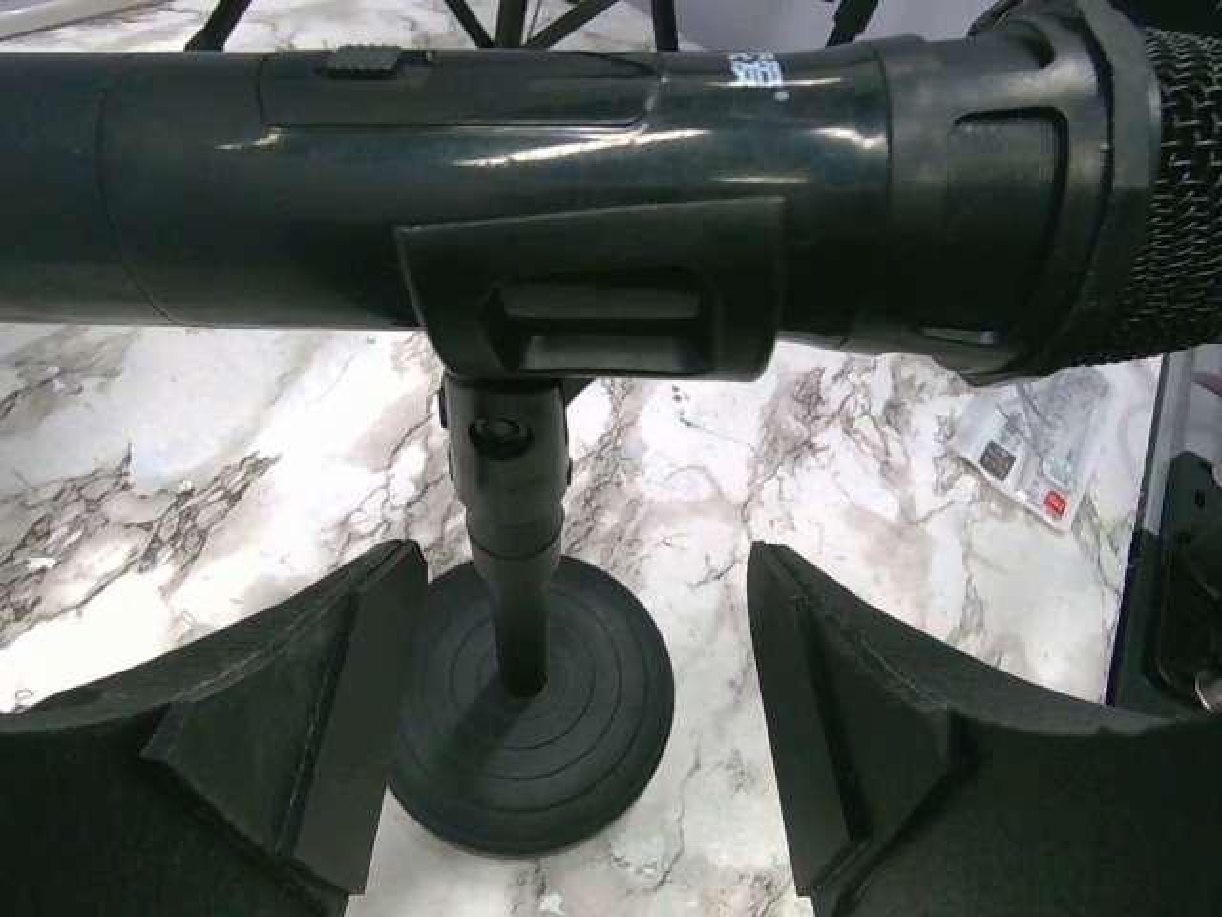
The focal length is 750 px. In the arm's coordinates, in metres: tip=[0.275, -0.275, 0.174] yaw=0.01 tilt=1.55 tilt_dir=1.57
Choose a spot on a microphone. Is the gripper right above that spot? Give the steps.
Microphone: pixel (990, 201)
Spot straight below the gripper: (499, 771)
Offset right in the image: about 0.040 m
Offset up in the image: about 0.015 m
Image right, in the arm's axes = (cos(yaw), sin(yaw)) = (cos(0.01), sin(0.01)) = (1.000, 0.010)
Image up, in the arm's axes = (-sin(yaw), cos(yaw)) = (-0.010, 1.000)
Move = offset right * image right + offset up * image up = 0.040 * (1.000, 0.010) + 0.015 * (-0.010, 1.000) = (0.040, 0.015) m
Goal = tip + move = (0.275, -0.275) + (0.040, 0.015) = (0.315, -0.260) m
Length of the move = sqrt(0.040^2 + 0.015^2) = 0.043 m
Lined up (within 0.02 m)? 0.043 >= 0.02, so no
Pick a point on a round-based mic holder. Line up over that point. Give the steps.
Round-based mic holder: pixel (537, 717)
Spot straight below the gripper: (499, 771)
Offset right in the image: about 0.012 m
Offset up in the image: about 0.020 m
Image right, in the arm's axes = (cos(yaw), sin(yaw)) = (cos(0.01), sin(0.01)) = (1.000, 0.010)
Image up, in the arm's axes = (-sin(yaw), cos(yaw)) = (-0.010, 1.000)
Move = offset right * image right + offset up * image up = 0.012 * (1.000, 0.010) + 0.020 * (-0.010, 1.000) = (0.012, 0.020) m
Goal = tip + move = (0.275, -0.275) + (0.012, 0.020) = (0.287, -0.255) m
Length of the move = sqrt(0.012^2 + 0.020^2) = 0.023 m
Lined up before the move (within 0.02 m)? 0.023 >= 0.02, so no
